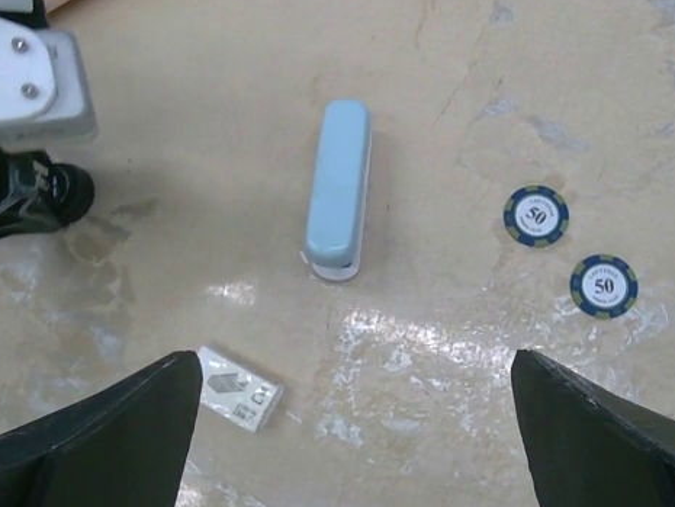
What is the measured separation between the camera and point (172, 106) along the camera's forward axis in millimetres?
404

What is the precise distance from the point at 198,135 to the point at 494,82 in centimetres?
20.2

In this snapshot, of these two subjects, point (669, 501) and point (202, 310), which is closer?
point (669, 501)

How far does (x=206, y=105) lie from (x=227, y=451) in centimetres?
23.0

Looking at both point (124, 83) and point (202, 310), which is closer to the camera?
point (202, 310)

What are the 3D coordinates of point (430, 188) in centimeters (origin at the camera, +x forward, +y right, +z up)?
(36.9, 6.0, 4.2)

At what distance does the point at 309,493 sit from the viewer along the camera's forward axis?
1.083ft

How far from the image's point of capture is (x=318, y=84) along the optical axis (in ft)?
1.300

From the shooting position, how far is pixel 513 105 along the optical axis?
377 millimetres

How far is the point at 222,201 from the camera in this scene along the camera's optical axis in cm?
38.3

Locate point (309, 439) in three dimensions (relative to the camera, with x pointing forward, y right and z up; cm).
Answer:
(33.8, -1.7, -11.2)

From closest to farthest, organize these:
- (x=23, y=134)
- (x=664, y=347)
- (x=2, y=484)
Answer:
1. (x=2, y=484)
2. (x=23, y=134)
3. (x=664, y=347)

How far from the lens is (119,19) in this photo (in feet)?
1.399

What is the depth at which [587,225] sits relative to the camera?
352mm

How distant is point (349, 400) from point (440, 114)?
0.638 ft

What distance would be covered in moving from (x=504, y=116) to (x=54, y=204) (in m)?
0.295

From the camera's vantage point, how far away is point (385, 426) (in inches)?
13.19

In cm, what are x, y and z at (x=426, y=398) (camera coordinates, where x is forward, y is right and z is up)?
(33.6, 5.3, -8.7)

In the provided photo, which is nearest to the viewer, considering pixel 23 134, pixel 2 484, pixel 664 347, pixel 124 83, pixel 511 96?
pixel 2 484

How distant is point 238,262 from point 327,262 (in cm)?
7.7

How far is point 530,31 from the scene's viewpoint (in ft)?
1.277

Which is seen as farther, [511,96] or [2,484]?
[511,96]

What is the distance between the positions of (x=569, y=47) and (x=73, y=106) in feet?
1.016
